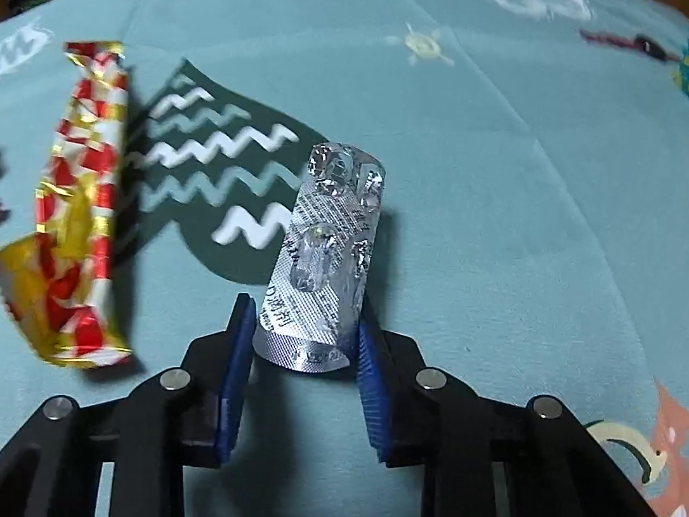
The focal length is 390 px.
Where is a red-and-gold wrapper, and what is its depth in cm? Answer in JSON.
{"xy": [80, 205], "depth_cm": 14.7}
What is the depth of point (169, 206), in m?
0.167
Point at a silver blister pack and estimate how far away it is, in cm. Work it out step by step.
Position in the image: (323, 251)
Endpoints: (279, 250), (369, 267)
Apparent size = √((369 - 279)² + (267 - 250)²) = 92 px
Physical size ≈ 2.8 cm
Depth = focal length · physical size / apparent size = 390 · 2.8 / 92 = 11.9 cm
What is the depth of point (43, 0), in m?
1.830
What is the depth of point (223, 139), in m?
0.192
